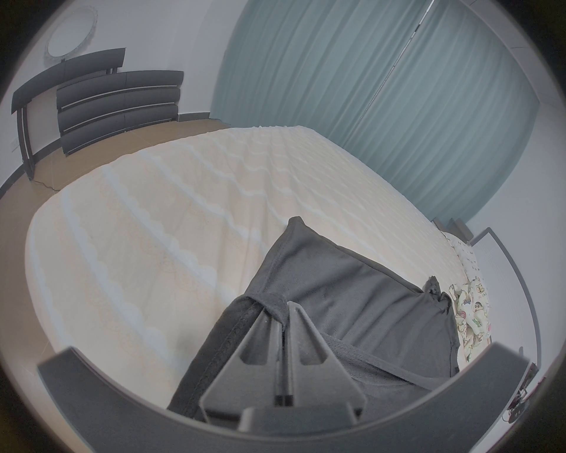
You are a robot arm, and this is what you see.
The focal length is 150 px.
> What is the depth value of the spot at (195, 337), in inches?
4.0 inches
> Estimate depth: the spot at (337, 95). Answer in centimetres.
107.0 centimetres
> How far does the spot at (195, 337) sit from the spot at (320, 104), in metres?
1.693 metres
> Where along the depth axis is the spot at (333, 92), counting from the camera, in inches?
42.1 inches
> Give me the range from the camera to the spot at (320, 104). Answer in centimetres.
117.7 centimetres
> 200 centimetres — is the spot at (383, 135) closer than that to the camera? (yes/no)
yes
